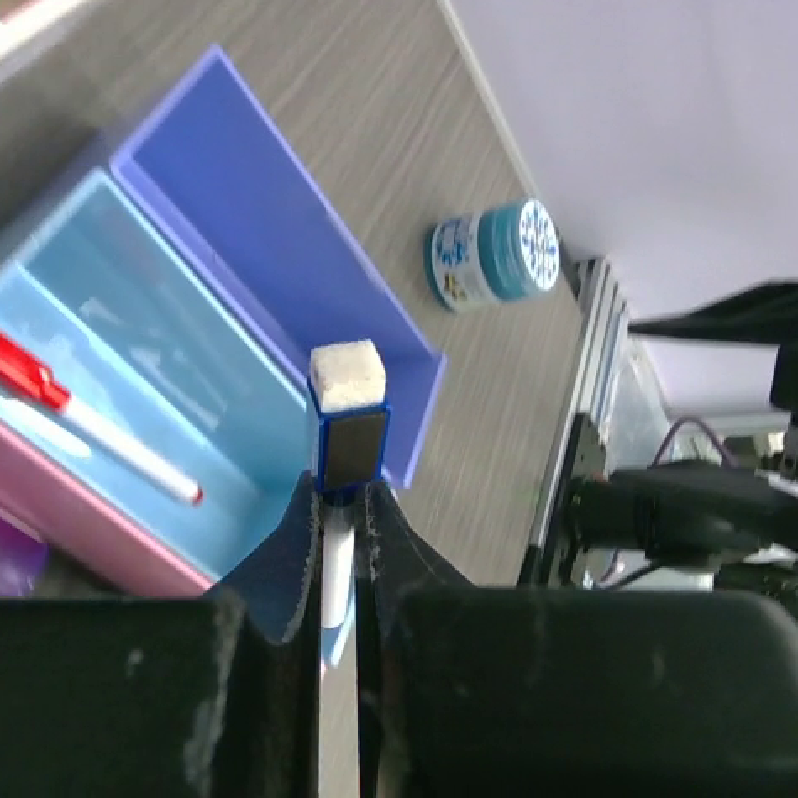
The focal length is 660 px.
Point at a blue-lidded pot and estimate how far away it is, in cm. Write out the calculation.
Position in the image: (494, 256)
Endpoints: (427, 275), (559, 241)
Size in the image = sqrt((559 - 427)**2 + (275 - 241)**2) = 136 px
True size ~ 9.4 cm
Depth = focal length * true size / size in the image = 660 * 9.4 / 136 = 45.6 cm
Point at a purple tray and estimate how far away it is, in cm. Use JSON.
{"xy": [210, 168], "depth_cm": 26.5}
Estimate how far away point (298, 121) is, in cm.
36.2
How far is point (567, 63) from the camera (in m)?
0.60
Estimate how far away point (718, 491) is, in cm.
28.3
